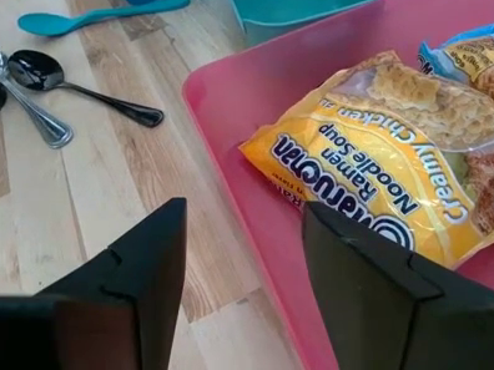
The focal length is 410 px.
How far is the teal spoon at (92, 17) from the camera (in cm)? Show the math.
Real span ≈ 17.2 cm
Edges: (21, 27), (188, 5)
Span in the image = √((188 − 21)² + (27 − 5)²) = 168 px
Distance = focal length × real span ÷ span in the image = 410 × 17.2 ÷ 168 = 42.0 cm
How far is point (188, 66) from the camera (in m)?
0.346
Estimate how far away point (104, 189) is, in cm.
28.3
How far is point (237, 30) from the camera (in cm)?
36.3
